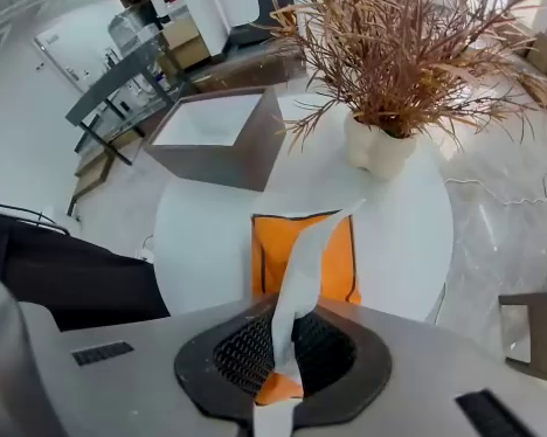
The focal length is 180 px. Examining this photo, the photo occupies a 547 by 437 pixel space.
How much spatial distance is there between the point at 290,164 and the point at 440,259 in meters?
0.250

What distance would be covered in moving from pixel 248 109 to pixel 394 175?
24.1cm

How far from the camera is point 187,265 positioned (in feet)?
0.851

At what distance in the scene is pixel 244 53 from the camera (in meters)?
1.305

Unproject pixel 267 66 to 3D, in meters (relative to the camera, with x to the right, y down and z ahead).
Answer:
(-0.081, -1.355, 1.259)

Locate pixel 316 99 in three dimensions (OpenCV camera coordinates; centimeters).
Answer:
(8.2, -23.4, 29.8)

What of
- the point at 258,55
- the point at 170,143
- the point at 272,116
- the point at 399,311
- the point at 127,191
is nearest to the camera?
the point at 399,311

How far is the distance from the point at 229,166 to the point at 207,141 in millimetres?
160

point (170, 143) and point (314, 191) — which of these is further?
point (170, 143)

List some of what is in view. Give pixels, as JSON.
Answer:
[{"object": "tissue", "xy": [302, 271]}]

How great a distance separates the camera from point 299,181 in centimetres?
25.1

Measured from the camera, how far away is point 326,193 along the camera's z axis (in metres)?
0.233

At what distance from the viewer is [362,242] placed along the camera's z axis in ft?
0.655

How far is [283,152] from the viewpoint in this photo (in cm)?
27.7

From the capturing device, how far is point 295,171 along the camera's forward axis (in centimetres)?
25.9

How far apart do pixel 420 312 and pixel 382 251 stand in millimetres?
89

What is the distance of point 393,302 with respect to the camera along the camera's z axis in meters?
0.169
